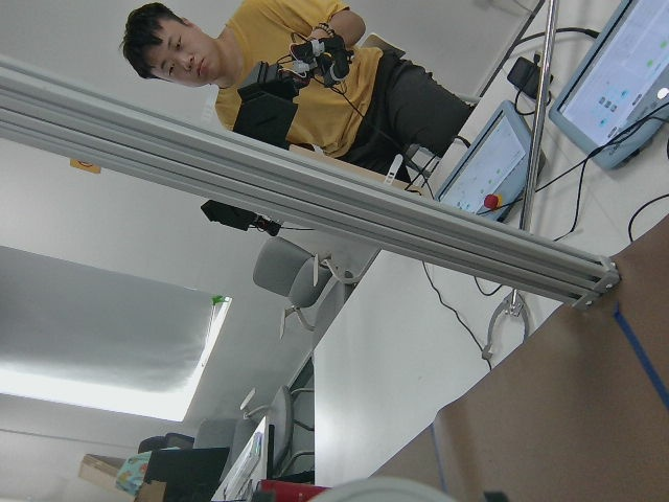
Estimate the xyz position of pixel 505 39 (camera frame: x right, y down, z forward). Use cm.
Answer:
(80.5, -99.8, 229.3)

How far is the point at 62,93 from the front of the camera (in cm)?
38.4

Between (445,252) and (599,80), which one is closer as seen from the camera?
(445,252)

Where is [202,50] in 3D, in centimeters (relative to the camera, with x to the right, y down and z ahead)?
(-41.2, -61.3, 149.0)

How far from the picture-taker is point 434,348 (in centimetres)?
109.8

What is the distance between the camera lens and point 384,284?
4.695ft

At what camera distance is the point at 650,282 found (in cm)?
53.5

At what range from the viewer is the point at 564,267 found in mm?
552

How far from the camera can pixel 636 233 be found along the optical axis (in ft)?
2.241

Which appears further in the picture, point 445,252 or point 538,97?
point 538,97

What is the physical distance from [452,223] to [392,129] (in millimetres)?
1096

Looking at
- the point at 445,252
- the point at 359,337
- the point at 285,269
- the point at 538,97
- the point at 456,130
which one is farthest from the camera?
the point at 285,269

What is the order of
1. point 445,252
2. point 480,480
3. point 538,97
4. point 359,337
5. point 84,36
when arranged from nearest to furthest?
point 445,252
point 480,480
point 538,97
point 359,337
point 84,36

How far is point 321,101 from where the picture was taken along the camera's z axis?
5.025 feet

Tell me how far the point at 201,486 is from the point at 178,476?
0.368 ft

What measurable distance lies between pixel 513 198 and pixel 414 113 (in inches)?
23.68

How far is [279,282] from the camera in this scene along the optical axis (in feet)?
9.348

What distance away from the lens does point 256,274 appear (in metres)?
2.816

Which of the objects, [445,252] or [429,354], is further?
[429,354]

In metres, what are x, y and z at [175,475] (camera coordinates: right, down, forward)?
(-0.675, 0.950, 2.028)

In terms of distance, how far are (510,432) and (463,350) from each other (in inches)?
12.69

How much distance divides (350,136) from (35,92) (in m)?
1.268

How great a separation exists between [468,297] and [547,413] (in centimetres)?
41.7
